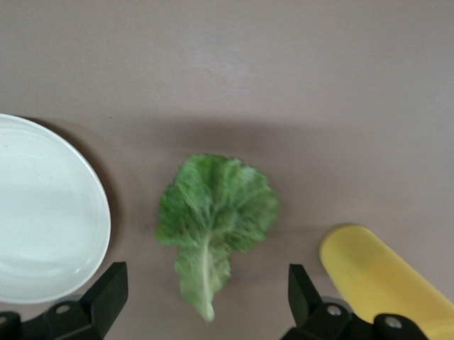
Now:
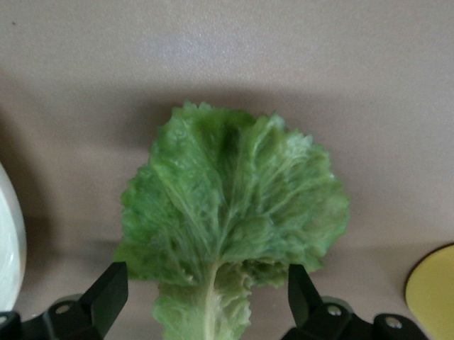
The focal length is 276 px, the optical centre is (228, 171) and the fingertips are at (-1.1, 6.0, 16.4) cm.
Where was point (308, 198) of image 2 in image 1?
[256, 200]
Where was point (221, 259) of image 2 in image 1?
[211, 233]
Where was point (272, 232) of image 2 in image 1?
[237, 217]
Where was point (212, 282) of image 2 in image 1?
[207, 246]
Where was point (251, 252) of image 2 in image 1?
[227, 228]
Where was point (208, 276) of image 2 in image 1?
[205, 242]
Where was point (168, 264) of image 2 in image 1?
[183, 236]
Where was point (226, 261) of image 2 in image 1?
[214, 234]
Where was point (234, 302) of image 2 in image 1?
[220, 260]
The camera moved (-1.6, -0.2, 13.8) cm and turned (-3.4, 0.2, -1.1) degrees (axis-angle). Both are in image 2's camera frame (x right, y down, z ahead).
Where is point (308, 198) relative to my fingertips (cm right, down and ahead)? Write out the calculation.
Same point in image 1: (256, 200)
Lens distortion: small
With the camera's turn undone = (256, 200) rotated by (3.4, -0.2, 1.1) degrees = (255, 184)
Parallax in x = 255 - 308 = -53 px
Pixels from centre = 255 - 228 = 27 px
Depth = (focal length · move right - pixels from centre · move ahead) / parallax = (276 · (-1.6) - 27 · 13.8) / (-53) = (-441.6 - 372.6) / (-53) = -814.2 / (-53) = 15.4 cm
Right of the camera = (x - centre x) · depth / focal length = (308 - 228) · 15.4 / 276 = 4.5 cm
Down from the camera = (y - centre y) · depth / focal length = (198 - 171) · 15.4 / 276 = 1.5 cm
Offset = (right, down, depth) - fingertips = (4.5, 1.5, 15.4) - (-1.1, 6.0, 16.4) = (5.6, -4.5, -1.0) cm
Would the fingertips close on that exact spot? no
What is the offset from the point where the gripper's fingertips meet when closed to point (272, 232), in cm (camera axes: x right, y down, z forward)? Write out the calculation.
Same point in image 1: (237, 217)
Lens distortion: small
With the camera's turn undone = (237, 217) rotated by (3.4, -0.2, 1.1) degrees = (235, 200)
Parallax in x = 235 - 272 = -37 px
Pixels from centre = 235 - 228 = 7 px
Depth = (focal length · move right - pixels from centre · move ahead) / parallax = (276 · (-1.6) - 7 · 13.8) / (-37) = (-441.6 - 96.6) / (-37) = -538.2 / (-37) = 14.5 cm
Right of the camera = (x - centre x) · depth / focal length = (272 - 228) · 14.5 / 276 = 2.3 cm
Down from the camera = (y - centre y) · depth / focal length = (232 - 171) · 14.5 / 276 = 3.2 cm
Offset = (right, down, depth) - fingertips = (2.3, 3.2, 14.5) - (-1.1, 6.0, 16.4) = (3.4, -2.8, -1.9) cm
Would the fingertips close on that exact spot? no
